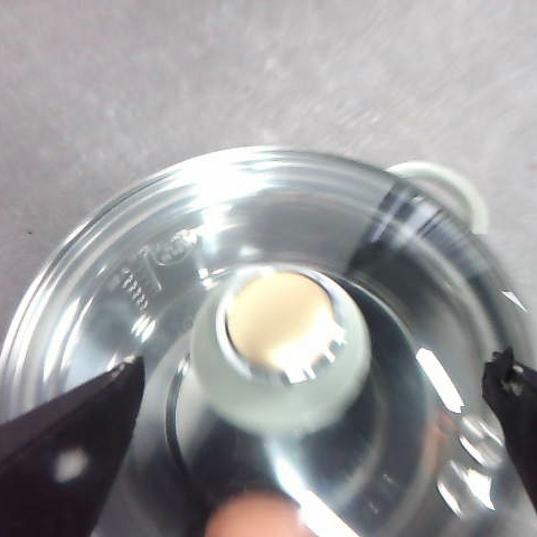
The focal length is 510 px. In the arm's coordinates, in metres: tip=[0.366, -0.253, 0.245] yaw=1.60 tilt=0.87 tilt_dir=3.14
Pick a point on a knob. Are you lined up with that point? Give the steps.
Knob: at (280, 352)
Going straight down, the gripper lands at: (310, 432)
Error right in the image: about -0.012 m
Error up in the image: about 0.022 m
Image right, in the arm's axes = (cos(yaw), sin(yaw)) = (cos(1.60), sin(1.60)) = (-0.029, 1.000)
Image up, in the arm's axes = (-sin(yaw), cos(yaw)) = (-1.000, -0.029)
Move = error right * image right + error up * image up = -0.012 * (-0.029, 1.000) + 0.022 * (-1.000, -0.029) = (-0.022, -0.013) m
Goal = tip + move = (0.366, -0.253) + (-0.022, -0.013) = (0.344, -0.266) m
Length of the move = sqrt((-0.022)^2 + (-0.013)^2) = 0.026 m
Lined up (within 0.02 m)? 0.026 >= 0.02, so no
